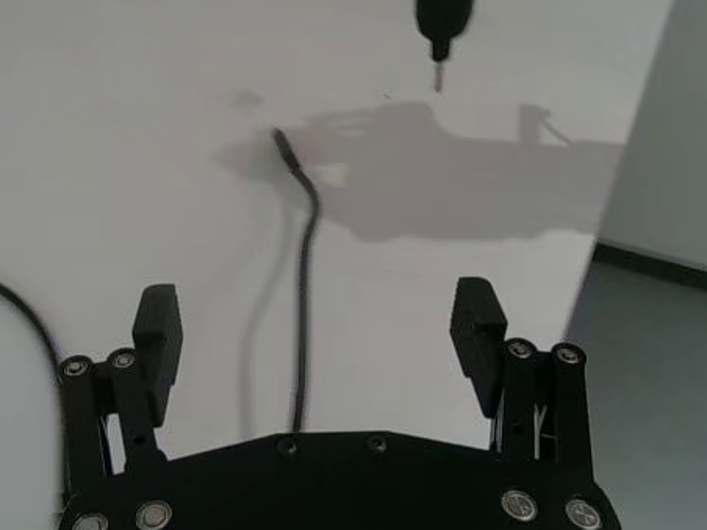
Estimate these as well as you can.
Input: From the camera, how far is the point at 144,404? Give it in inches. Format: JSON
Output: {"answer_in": 5.3}
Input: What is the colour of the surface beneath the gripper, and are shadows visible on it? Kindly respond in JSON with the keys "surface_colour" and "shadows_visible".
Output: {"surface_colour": "white", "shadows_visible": true}
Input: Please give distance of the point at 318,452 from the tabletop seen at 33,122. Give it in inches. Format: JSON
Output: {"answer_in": 13.2}
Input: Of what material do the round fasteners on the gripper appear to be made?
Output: The round fasteners appear to be made of metal.
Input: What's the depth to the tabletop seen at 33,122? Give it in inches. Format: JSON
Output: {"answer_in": 14.1}
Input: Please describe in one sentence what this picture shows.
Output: A black two-fingered gripper is held open over a pale surface, with a dark cable between its fingers and a dark object with a thin metallic tip near the top of the view.
